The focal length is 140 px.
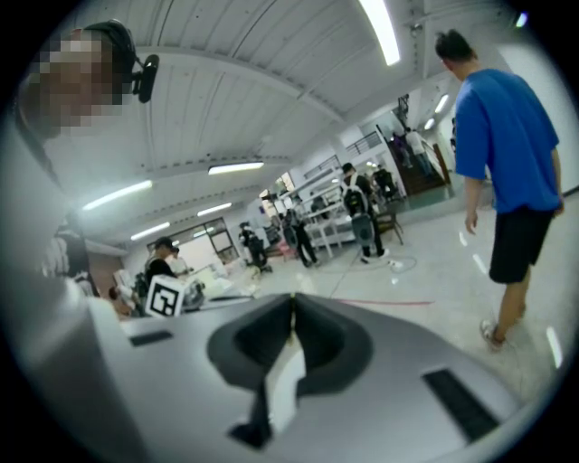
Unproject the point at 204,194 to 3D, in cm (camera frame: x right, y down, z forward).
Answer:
(-273.4, -98.4, 365.7)

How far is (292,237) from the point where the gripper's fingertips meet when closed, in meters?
2.511

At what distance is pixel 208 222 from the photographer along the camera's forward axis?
15.469 ft

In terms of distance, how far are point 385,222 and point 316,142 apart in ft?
8.627

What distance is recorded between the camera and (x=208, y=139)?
1772 millimetres

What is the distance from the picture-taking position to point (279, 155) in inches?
140.62

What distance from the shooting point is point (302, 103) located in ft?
6.048

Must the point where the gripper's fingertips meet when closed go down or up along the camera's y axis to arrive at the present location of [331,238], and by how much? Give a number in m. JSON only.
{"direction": "down", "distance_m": 0.263}

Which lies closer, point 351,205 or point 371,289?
point 371,289

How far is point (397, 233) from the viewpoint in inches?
76.90

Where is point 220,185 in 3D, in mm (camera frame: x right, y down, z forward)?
(-2205, -1231, 3662)

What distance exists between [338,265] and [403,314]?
1505 millimetres

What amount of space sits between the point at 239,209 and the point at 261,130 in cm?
347.5

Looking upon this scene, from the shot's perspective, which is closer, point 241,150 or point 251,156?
point 241,150

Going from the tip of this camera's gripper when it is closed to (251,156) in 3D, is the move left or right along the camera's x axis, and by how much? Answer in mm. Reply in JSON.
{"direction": "left", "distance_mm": 1020}

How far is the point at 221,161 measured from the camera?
2483mm

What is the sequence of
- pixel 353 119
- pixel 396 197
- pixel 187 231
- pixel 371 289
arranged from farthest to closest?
pixel 187 231
pixel 396 197
pixel 353 119
pixel 371 289

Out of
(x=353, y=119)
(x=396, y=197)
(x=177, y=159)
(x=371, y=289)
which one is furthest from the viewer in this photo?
(x=396, y=197)

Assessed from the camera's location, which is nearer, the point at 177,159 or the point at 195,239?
the point at 177,159

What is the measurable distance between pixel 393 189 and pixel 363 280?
10.218 feet

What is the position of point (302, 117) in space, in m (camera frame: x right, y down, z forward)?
(0.173, -2.166, 2.229)

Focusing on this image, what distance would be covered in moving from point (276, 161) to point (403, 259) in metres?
3.602

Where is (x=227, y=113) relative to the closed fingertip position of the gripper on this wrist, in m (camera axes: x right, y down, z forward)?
(-0.931, -1.659, 1.355)

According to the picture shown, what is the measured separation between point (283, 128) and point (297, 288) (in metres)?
3.105

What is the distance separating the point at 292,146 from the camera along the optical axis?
10.789ft

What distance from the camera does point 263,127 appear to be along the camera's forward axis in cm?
214.1

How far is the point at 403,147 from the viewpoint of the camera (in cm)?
366.2
